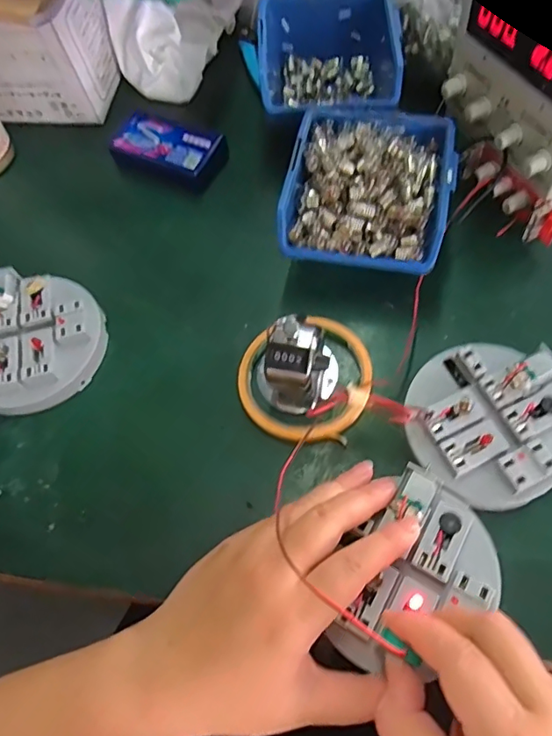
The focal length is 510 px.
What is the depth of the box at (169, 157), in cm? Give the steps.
Endpoints: (118, 130), (222, 168)
True span: about 9.5 cm
Apparent span = sqrt((222 - 118)^2 + (168 - 130)^2) = 111 px
Depth = focal length * true span / apparent span = 510 * 9.5 / 111 = 43.6 cm
